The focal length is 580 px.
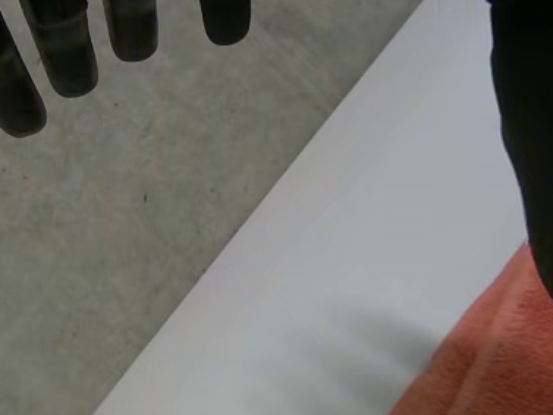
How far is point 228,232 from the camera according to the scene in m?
0.626

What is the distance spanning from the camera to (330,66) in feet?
2.156

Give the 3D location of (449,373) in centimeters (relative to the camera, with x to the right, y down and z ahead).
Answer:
(7.6, 7.3, 25.0)

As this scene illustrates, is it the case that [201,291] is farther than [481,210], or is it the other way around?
[201,291]

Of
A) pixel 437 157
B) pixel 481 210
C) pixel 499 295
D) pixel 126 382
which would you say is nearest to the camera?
pixel 499 295

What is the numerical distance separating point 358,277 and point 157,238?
0.291 m

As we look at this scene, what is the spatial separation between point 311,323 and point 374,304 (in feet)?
0.179

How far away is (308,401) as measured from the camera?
31.8 cm

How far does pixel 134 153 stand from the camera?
0.587 meters

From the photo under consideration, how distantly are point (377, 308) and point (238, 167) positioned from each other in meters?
0.328

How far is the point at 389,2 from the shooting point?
2.220 ft

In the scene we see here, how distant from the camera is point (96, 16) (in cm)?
56.3

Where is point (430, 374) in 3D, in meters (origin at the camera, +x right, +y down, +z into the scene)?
(0.070, 0.077, 0.262)

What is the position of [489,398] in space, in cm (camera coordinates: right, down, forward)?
(8.3, 7.4, 22.2)

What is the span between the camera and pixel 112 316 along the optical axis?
0.589m

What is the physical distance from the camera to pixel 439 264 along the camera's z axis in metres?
0.318

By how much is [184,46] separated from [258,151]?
0.436 feet

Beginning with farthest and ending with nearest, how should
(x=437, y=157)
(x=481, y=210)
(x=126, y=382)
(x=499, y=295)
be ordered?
(x=126, y=382) > (x=437, y=157) > (x=481, y=210) > (x=499, y=295)

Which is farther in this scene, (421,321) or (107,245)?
(107,245)

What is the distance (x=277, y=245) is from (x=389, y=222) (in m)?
0.143

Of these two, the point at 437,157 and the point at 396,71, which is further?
the point at 396,71

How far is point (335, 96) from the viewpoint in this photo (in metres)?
0.661

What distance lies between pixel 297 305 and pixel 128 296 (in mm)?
255
